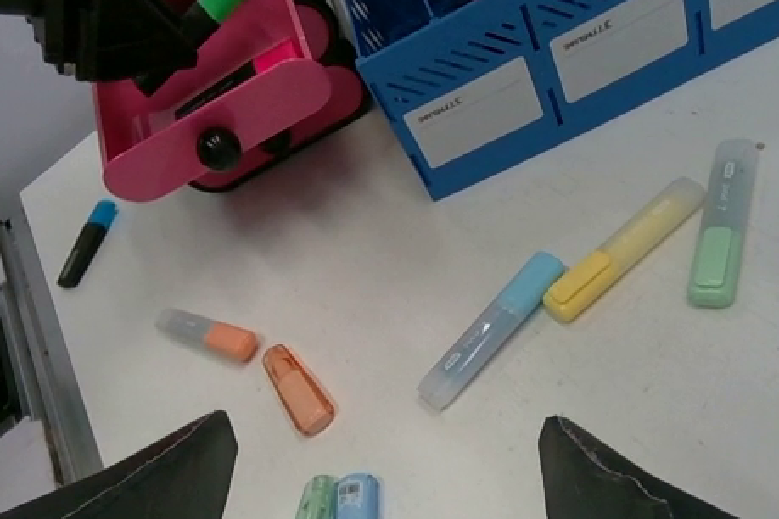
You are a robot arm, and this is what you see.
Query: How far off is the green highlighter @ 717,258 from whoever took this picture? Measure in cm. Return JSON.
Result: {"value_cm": 36.3}
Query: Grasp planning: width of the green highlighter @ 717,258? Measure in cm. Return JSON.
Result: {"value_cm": 2.4}
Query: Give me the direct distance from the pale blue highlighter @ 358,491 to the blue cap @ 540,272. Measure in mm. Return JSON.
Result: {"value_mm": 171}
